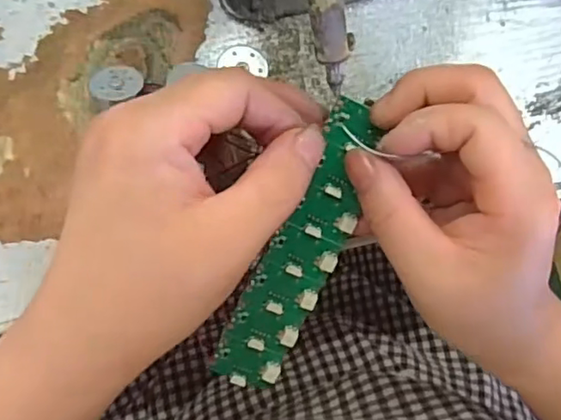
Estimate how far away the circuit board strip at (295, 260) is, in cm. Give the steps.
Edge pixels: (369, 106), (232, 384)
True size ≈ 13.3 cm
Size in the image = sqrt((369 - 232)^2 + (384 - 106)^2) = 310 px
Focal length ≈ 580 px
Depth = focal length * true size / size in the image = 580 * 13.3 / 310 = 24.9 cm
